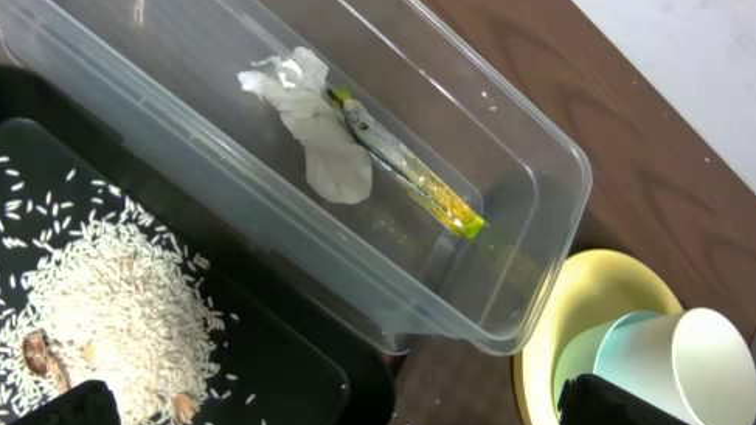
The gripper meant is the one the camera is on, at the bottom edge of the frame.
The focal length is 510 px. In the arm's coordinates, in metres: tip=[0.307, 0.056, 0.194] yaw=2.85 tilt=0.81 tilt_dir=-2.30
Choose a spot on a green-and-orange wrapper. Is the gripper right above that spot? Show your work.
Green-and-orange wrapper: at (410, 180)
Going straight down, the gripper lands at: (185, 375)
Gap right in the image ≈ 0.121 m
Gap up in the image ≈ 0.117 m
Image right, in the arm's axes = (cos(yaw), sin(yaw)) = (cos(2.85), sin(2.85)) = (-0.958, 0.287)
Image up, in the arm's axes = (-sin(yaw), cos(yaw)) = (-0.287, -0.958)
Move = gap right × image right + gap up × image up = 0.121 × (-0.958, 0.287) + 0.117 × (-0.287, -0.958) = (-0.149, -0.077) m
Target = tip + move = (0.307, 0.056) + (-0.149, -0.077) = (0.158, -0.021) m
Distance to move = √((-0.149)² + (-0.077)²) = 0.168 m
Lined up (within 0.02 m)? 0.168 ≥ 0.02, so no
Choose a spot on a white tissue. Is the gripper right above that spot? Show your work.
White tissue: at (309, 126)
Going straight down, the gripper lands at: (185, 375)
Gap right in the image ≈ 0.055 m
Gap up in the image ≈ 0.142 m
Image right, in the arm's axes = (cos(yaw), sin(yaw)) = (cos(2.85), sin(2.85)) = (-0.958, 0.287)
Image up, in the arm's axes = (-sin(yaw), cos(yaw)) = (-0.287, -0.958)
Move = gap right × image right + gap up × image up = 0.055 × (-0.958, 0.287) + 0.142 × (-0.287, -0.958) = (-0.093, -0.120) m
Target = tip + move = (0.307, 0.056) + (-0.093, -0.120) = (0.214, -0.064) m
Distance to move = √((-0.093)² + (-0.120)²) = 0.152 m
Lined up (within 0.02 m)? 0.152 ≥ 0.02, so no
